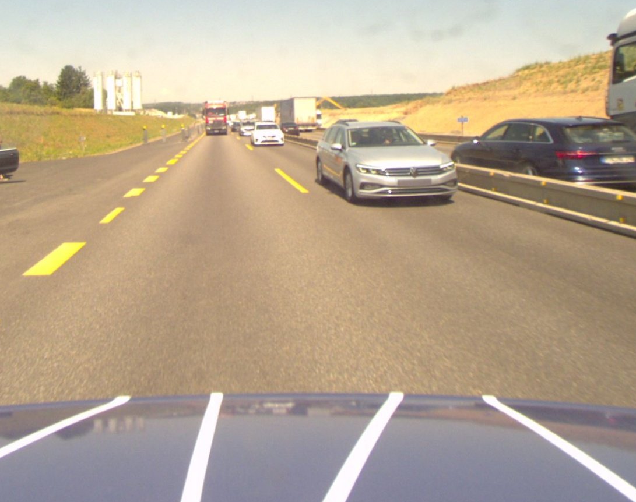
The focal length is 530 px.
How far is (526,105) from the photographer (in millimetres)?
71191

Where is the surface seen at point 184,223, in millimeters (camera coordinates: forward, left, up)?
(8712, 2263, 428)

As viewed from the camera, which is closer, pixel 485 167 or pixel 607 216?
pixel 607 216

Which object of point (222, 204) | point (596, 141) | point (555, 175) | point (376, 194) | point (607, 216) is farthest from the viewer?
point (376, 194)

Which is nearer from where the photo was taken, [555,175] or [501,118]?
[555,175]

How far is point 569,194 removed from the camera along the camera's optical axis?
26.6 feet

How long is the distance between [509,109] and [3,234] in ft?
244

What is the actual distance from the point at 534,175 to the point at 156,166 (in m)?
13.7

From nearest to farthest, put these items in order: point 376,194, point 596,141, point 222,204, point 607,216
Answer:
point 607,216 → point 596,141 → point 222,204 → point 376,194

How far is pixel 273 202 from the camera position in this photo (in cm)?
1075

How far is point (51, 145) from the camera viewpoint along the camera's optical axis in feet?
96.1

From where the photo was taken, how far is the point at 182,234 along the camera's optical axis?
7828 millimetres

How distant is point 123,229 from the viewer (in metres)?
8.27

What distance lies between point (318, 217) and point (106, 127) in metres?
46.4

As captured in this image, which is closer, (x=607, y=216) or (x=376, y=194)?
(x=607, y=216)

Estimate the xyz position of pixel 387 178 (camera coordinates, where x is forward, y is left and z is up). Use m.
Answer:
(10.58, -1.25, 1.43)

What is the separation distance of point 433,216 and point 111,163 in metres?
16.8

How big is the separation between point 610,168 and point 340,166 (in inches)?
171

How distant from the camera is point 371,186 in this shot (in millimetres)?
10774

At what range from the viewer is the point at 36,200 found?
1154cm

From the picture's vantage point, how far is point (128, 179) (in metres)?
15.5

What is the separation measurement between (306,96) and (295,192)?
158 ft

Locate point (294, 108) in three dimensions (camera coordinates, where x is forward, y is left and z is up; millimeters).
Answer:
(59087, 2952, 16136)
